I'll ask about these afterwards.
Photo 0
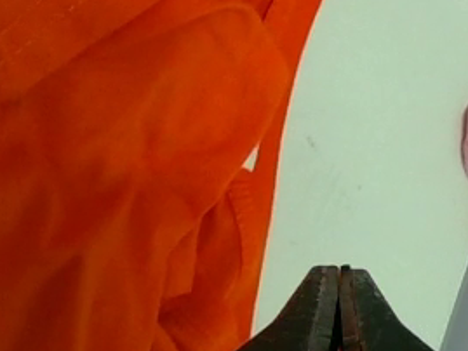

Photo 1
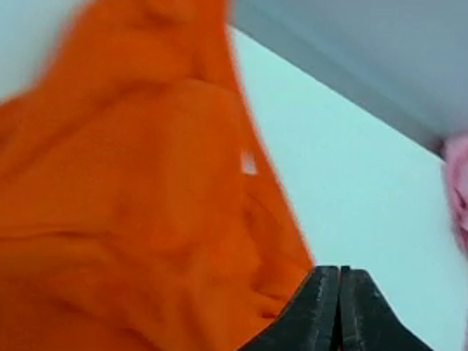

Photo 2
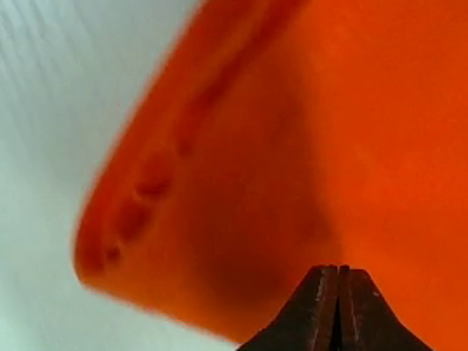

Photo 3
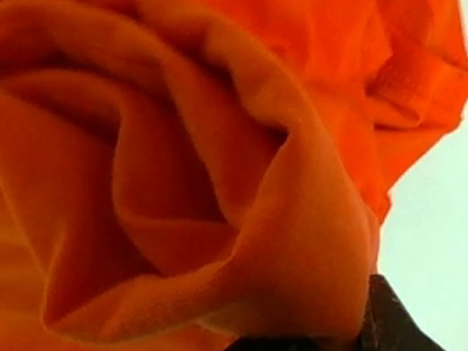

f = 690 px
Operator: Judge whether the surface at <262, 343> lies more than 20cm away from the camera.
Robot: Nope.
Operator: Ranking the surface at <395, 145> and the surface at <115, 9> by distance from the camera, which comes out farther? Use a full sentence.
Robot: Ranking the surface at <395, 145> and the surface at <115, 9> by depth, the farther comes out as the surface at <395, 145>.
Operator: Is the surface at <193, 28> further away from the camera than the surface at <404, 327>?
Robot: Yep.
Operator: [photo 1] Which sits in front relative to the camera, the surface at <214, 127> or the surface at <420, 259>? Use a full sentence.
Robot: Weighing the surface at <214, 127> against the surface at <420, 259> for camera distance, the nearer is the surface at <214, 127>.
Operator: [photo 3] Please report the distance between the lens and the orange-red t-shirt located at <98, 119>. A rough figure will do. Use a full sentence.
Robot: In camera coordinates, the orange-red t-shirt located at <98, 119> has a depth of 17cm.
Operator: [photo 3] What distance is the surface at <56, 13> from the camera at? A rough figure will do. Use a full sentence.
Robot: The range from the camera to the surface at <56, 13> is 17cm.
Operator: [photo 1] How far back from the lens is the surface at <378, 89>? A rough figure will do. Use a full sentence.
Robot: The estimated depth of the surface at <378, 89> from the camera is 51cm.
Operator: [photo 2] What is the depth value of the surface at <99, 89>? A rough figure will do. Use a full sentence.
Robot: The photo places the surface at <99, 89> at a depth of 15cm.
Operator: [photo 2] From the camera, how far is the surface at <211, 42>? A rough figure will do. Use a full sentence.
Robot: Seen from the camera, the surface at <211, 42> lies at a depth of 15cm.
